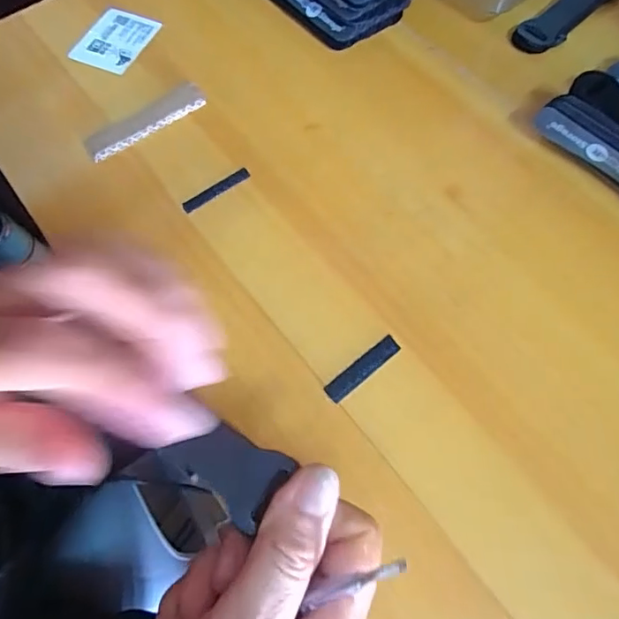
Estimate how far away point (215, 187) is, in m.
0.318
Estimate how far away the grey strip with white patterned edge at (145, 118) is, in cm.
34.1
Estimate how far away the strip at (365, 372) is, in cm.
26.7
